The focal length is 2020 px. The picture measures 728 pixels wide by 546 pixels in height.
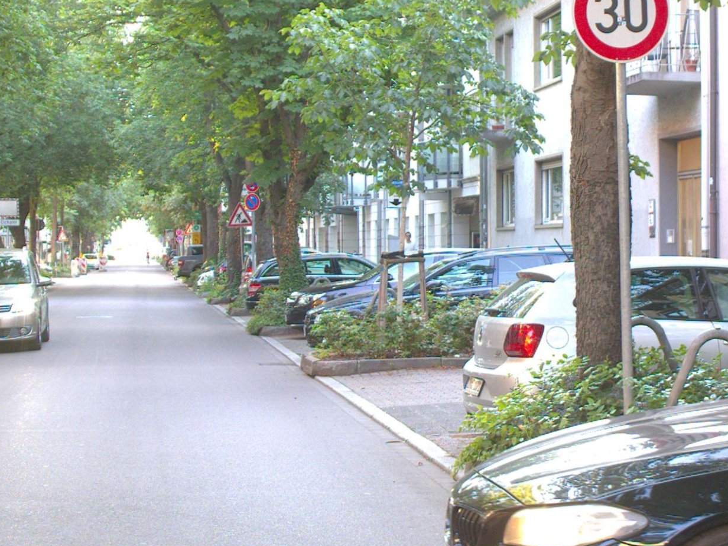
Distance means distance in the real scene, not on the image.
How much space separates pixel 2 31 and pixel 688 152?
1505 cm

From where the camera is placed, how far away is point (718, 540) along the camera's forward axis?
639cm

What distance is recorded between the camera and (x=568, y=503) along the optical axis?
264 inches

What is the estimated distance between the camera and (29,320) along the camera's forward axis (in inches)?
1251

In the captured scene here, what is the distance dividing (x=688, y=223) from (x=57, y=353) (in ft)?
36.9

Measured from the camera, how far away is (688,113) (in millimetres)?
34143

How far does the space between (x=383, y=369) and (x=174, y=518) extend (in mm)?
13199

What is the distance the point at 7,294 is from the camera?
3167cm

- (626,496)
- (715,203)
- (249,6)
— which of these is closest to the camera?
(626,496)

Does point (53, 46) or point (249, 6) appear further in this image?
point (53, 46)

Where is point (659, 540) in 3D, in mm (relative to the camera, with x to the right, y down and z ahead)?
(942, 847, 6453)

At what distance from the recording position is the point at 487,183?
54.6 m

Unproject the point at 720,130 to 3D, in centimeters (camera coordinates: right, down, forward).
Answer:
(555, -220, 3156)

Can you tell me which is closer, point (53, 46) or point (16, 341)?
point (16, 341)

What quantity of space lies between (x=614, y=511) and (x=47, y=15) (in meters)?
37.6

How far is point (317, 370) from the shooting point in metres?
27.0

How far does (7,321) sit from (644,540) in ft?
85.5

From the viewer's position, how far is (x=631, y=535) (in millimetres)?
6577

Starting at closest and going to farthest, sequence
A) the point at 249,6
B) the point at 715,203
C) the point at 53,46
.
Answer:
the point at 715,203 → the point at 249,6 → the point at 53,46

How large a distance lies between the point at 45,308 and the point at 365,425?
577 inches

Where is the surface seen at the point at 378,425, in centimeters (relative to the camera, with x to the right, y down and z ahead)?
(13, 138, 1842)

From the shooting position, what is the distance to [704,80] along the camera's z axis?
31814mm
